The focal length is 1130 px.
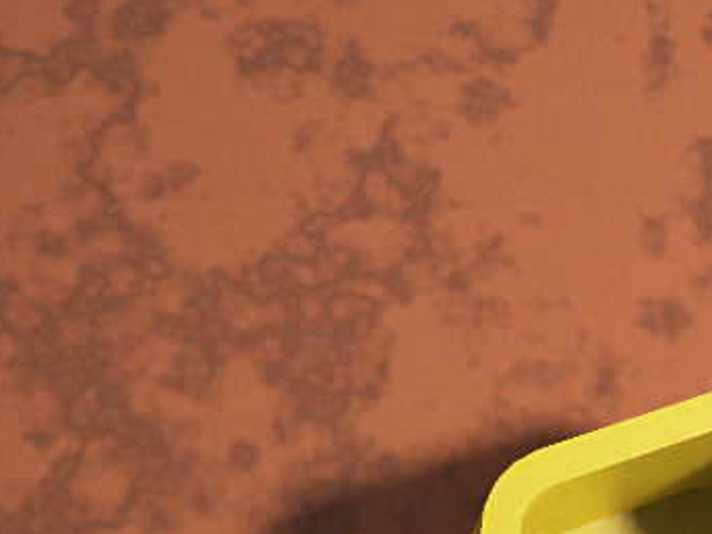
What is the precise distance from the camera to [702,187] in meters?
0.301

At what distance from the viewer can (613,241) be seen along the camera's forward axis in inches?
11.63

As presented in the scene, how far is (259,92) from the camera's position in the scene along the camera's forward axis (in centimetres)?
31.5

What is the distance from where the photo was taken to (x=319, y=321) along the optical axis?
0.948 feet

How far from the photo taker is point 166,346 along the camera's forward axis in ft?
0.943

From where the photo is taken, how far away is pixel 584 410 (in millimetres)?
278

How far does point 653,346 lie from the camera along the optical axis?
284 mm

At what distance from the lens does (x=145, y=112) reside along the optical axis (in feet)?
1.026
